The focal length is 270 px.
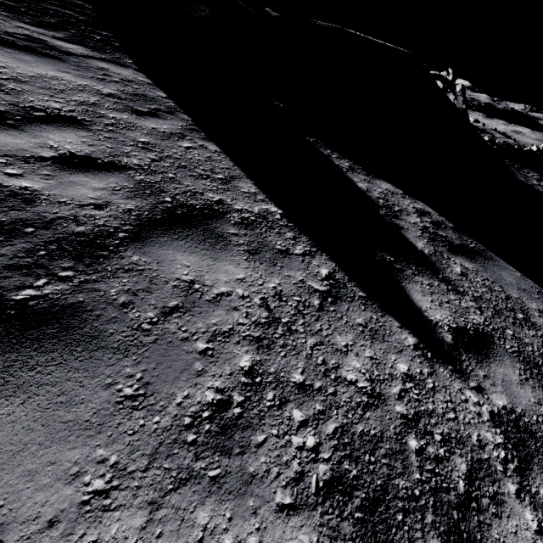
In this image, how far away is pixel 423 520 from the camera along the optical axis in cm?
136

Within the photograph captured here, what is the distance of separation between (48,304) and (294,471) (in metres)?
1.61

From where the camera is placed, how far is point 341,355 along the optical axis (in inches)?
77.3

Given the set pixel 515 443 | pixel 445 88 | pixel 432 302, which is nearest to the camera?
pixel 515 443

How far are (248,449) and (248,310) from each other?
877 mm

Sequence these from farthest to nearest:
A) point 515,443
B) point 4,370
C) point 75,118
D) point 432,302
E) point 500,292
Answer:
point 500,292, point 75,118, point 432,302, point 515,443, point 4,370

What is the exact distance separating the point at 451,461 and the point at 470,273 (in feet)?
9.79

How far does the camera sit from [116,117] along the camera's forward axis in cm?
371

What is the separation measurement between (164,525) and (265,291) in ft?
4.79

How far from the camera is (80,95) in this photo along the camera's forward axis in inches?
151

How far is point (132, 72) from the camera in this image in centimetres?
573

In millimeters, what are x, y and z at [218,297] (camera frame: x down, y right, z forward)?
(190, -389, 1990)

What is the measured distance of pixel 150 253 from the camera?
6.86ft

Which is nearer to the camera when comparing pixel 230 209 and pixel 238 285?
pixel 238 285

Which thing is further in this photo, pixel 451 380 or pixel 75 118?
pixel 75 118

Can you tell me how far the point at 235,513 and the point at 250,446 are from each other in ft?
0.85

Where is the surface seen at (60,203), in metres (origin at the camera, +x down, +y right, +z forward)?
(-0.54, -1.68, 2.16)

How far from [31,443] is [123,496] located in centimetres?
43

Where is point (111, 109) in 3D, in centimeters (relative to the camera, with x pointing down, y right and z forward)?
(-231, -227, 386)

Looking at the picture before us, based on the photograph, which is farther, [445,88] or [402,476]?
[445,88]

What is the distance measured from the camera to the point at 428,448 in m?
1.66

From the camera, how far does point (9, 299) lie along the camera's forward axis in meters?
1.49

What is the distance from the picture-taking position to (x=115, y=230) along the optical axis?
7.04ft
